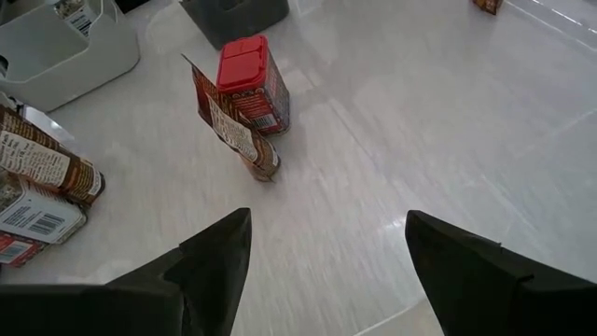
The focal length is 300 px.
I'm trying to figure out where the packet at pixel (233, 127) is compared to the tips of the gripper fingers. Can you give me x, y, z in millimetres? The axes follow the camera: x forward, y left, z up. (149, 69, 55)
What would the coordinates of the lid be in the camera's reference frame (x forward, y left, z up), in millimetres? (279, 54, 105)
